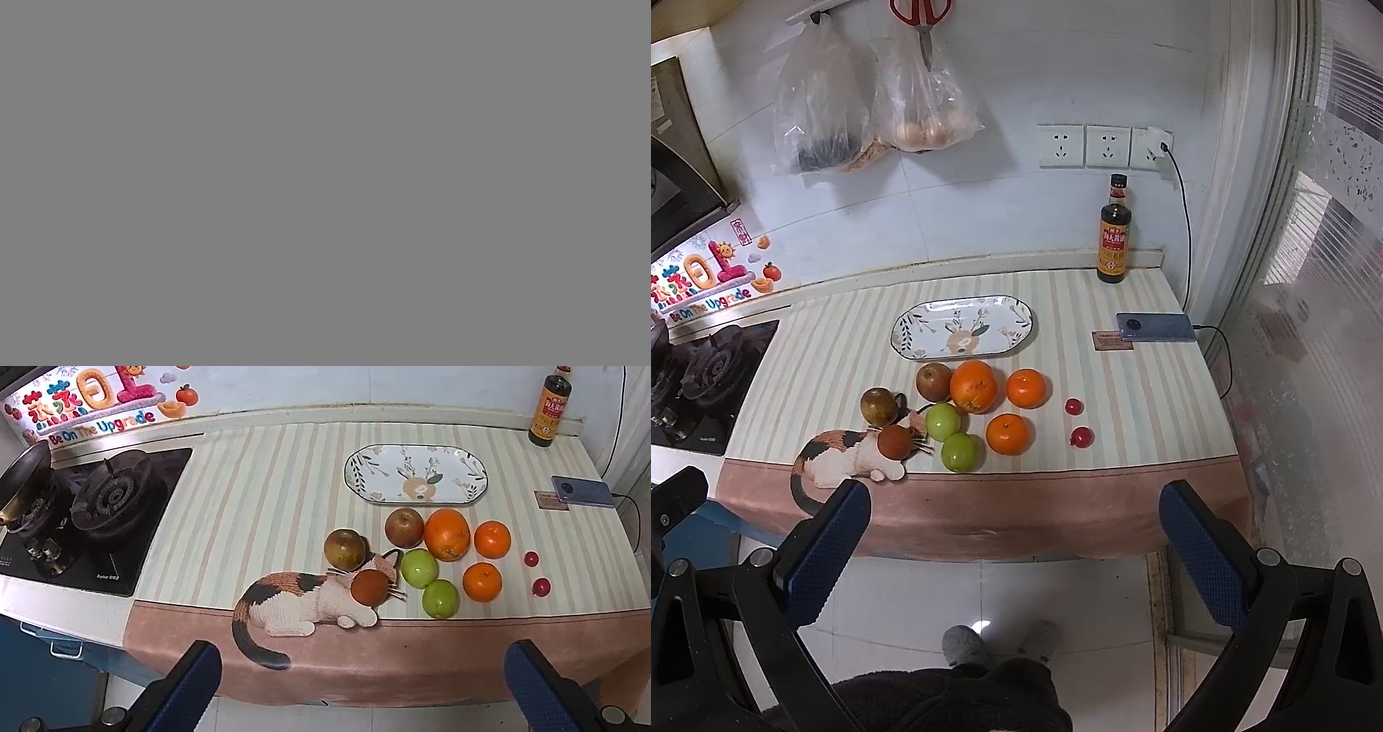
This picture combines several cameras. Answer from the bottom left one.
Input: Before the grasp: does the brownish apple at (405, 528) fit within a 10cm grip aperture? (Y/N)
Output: Y
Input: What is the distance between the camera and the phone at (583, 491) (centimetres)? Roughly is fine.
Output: 64
